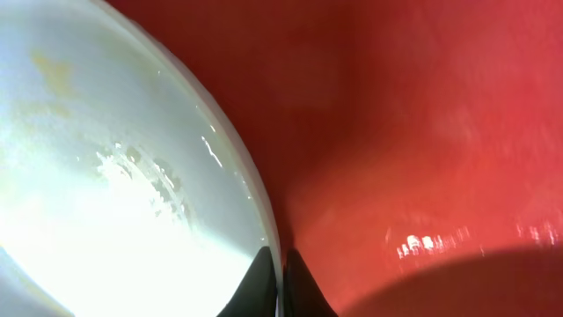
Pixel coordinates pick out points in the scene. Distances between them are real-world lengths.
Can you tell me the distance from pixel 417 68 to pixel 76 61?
0.109 meters

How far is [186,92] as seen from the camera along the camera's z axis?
9.0 cm

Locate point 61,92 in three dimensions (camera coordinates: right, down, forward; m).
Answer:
(-0.081, -0.024, 0.106)

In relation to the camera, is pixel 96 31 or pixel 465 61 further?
pixel 96 31

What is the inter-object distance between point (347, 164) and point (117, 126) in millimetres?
83

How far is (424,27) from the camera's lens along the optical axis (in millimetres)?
65

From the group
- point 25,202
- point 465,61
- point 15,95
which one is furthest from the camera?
point 25,202

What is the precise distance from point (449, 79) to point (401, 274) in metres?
0.061

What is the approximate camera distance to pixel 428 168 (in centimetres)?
7.7

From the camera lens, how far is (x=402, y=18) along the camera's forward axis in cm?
6.6

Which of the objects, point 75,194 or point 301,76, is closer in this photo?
point 301,76

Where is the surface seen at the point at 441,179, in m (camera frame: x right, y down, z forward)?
(0.044, 0.006, 0.077)

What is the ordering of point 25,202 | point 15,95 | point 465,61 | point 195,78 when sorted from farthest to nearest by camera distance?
point 25,202 → point 15,95 → point 195,78 → point 465,61

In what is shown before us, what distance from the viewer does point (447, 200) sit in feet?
0.258

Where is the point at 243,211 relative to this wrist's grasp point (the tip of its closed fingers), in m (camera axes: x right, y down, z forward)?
(-0.013, -0.015, 0.008)

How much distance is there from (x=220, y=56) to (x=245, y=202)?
0.049m

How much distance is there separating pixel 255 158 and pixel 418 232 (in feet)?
0.177

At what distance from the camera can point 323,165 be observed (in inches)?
3.33

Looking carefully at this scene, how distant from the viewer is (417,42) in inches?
2.63

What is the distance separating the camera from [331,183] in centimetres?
8.6

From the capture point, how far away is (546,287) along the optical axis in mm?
80

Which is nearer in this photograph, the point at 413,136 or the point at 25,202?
the point at 413,136

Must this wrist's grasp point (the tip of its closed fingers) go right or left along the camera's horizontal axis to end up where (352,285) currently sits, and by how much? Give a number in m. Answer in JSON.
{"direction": "right", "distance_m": 0.026}

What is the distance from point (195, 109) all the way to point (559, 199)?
0.335ft

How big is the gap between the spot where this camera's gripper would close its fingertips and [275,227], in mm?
12

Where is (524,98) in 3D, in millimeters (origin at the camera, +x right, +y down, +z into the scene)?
(57, -14, 65)

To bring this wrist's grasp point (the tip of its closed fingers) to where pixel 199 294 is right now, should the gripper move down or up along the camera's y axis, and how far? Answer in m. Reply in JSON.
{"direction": "down", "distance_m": 0.024}
